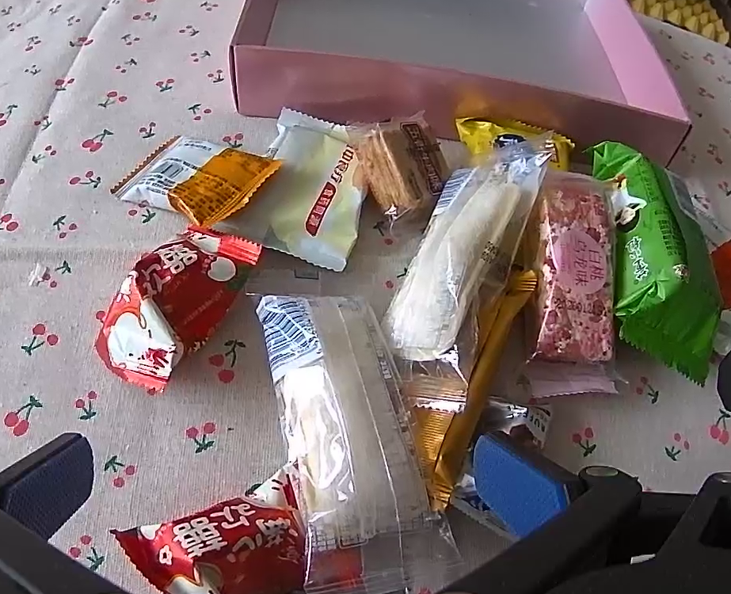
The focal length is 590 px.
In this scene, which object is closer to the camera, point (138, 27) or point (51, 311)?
point (51, 311)

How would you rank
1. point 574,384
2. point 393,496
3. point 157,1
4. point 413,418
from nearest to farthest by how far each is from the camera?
1. point 393,496
2. point 413,418
3. point 574,384
4. point 157,1

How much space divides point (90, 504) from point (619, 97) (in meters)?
0.376

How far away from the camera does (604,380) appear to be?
0.225 meters

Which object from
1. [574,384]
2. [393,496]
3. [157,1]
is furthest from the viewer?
[157,1]

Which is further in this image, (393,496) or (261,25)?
(261,25)

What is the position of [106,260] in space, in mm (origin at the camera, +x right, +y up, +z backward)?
(-113, 16, -240)

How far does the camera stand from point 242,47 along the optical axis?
0.256 meters

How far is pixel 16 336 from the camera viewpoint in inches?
8.50

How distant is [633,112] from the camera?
0.899 ft

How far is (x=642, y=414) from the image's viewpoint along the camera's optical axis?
0.230 meters

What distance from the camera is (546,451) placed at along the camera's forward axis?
0.217 m

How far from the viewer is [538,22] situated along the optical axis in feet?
1.281

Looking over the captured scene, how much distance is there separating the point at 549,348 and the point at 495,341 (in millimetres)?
24

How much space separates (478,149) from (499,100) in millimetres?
29

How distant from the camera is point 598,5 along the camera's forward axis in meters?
0.384

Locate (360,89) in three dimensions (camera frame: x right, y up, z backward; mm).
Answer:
(-1, 100, -275)

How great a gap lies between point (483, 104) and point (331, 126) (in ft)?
0.252

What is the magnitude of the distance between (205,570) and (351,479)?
51 mm

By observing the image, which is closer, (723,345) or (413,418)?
(413,418)

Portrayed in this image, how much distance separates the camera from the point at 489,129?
0.278 metres

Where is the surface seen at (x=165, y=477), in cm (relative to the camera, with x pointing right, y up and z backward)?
(-7.0, -6.4, -19.4)

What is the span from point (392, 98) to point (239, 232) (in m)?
0.104
